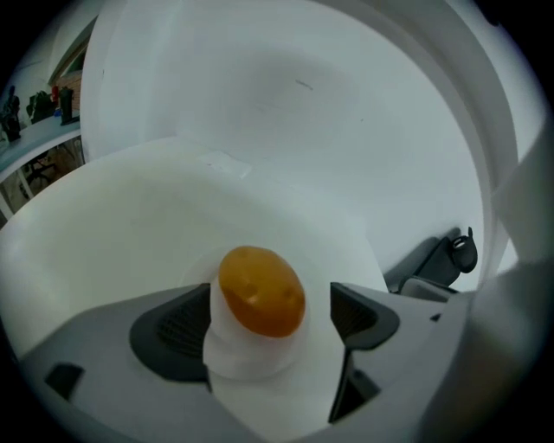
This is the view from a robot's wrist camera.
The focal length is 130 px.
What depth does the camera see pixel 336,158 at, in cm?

32.9 cm

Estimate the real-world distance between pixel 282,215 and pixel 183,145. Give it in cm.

35.8 cm

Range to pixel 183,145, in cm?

30.6 cm

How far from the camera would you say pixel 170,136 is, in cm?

31.6 cm

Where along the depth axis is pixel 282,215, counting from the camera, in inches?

11.0 in

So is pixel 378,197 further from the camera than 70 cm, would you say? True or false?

false

